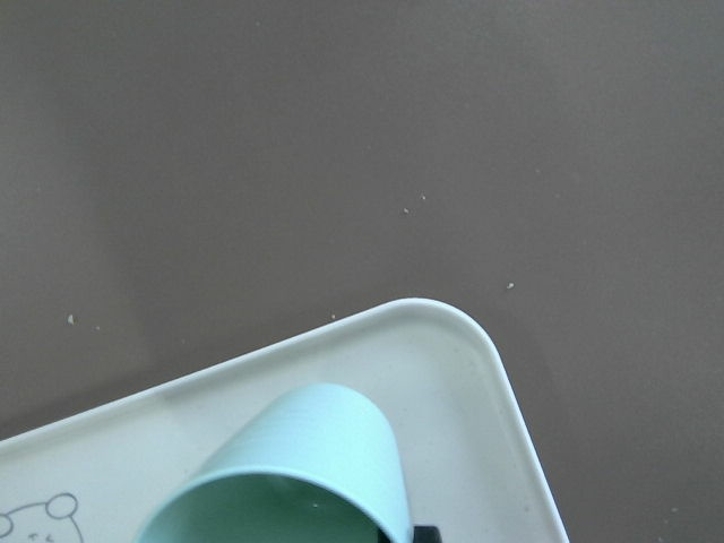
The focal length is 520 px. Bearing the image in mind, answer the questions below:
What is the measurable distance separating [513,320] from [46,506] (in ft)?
0.810

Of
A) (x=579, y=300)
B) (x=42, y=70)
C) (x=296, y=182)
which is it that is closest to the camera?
(x=579, y=300)

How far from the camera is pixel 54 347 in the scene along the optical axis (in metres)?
0.259

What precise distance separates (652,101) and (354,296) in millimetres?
142

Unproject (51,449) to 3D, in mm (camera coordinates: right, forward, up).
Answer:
(-156, 261, -90)

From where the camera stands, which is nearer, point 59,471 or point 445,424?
point 445,424

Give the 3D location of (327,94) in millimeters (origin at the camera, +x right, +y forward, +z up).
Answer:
(-16, 227, 76)

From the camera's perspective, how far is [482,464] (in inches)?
8.69

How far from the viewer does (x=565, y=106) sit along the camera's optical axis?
20.9 centimetres

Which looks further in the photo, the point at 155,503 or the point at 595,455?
the point at 155,503

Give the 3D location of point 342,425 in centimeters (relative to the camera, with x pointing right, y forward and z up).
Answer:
(-0.8, 19.5, -5.8)

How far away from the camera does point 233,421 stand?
0.789 ft

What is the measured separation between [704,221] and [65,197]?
0.282 metres

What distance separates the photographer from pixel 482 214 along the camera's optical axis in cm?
21.7

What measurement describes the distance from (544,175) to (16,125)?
251 mm

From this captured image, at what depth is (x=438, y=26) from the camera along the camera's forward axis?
0.217 metres

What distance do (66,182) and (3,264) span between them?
0.055m

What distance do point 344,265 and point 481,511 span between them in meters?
0.120

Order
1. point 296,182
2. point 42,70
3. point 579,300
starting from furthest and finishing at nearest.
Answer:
point 42,70 > point 296,182 > point 579,300

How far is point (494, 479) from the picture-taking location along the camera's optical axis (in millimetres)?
220

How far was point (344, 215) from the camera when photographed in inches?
8.98

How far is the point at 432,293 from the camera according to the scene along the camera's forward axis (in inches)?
8.75

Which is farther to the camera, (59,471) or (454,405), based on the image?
(59,471)
